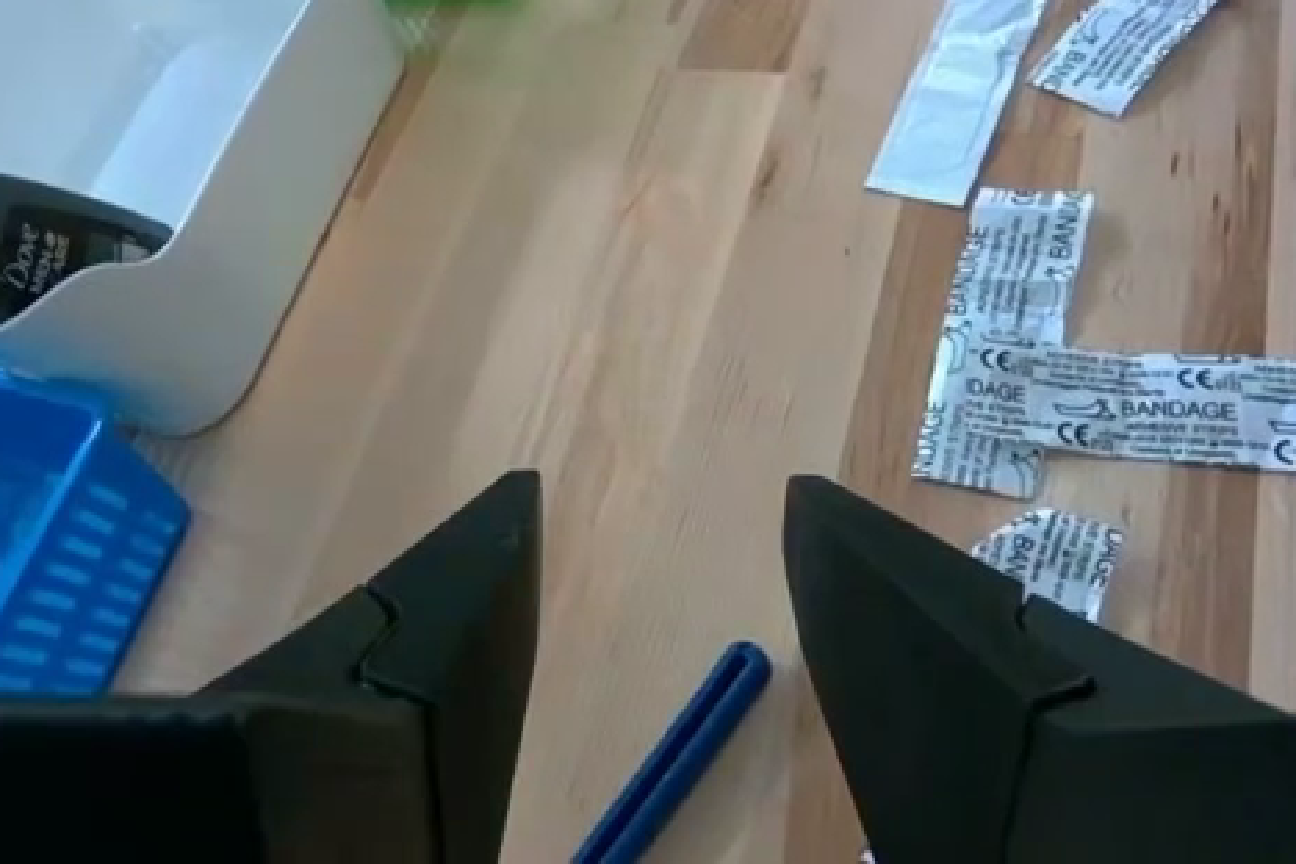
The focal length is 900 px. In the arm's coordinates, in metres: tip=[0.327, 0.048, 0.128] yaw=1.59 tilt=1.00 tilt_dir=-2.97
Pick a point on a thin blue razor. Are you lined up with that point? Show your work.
Thin blue razor: pixel (677, 751)
Spot straight below the gripper: (760, 758)
Offset right in the picture ≈ -0.018 m
Offset up in the picture ≈ 0.001 m
Picture right, in the arm's axes = (cos(yaw), sin(yaw)) = (cos(1.59), sin(1.59)) = (-0.019, 1.000)
Picture up, in the arm's axes = (-sin(yaw), cos(yaw)) = (-1.000, -0.019)
Move = offset right · picture right + offset up · picture up = -0.018 · (-0.019, 1.000) + 0.001 · (-1.000, -0.019) = (-0.001, -0.018) m
Target = tip + move = (0.327, 0.048) + (-0.001, -0.018) = (0.326, 0.030) m
Length of the move = √((-0.001)² + (-0.018)²) = 0.018 m
Lined up (within 0.02 m)? 0.018 < 0.02, so yes
